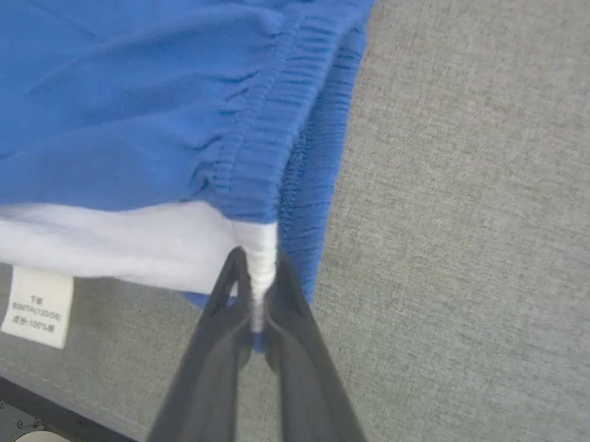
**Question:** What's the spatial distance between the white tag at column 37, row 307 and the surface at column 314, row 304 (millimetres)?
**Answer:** 97mm

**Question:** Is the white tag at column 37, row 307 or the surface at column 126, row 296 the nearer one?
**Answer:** the white tag at column 37, row 307

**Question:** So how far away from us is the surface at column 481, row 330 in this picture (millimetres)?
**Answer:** 139mm

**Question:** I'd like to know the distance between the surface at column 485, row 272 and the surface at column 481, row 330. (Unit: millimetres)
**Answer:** 20mm

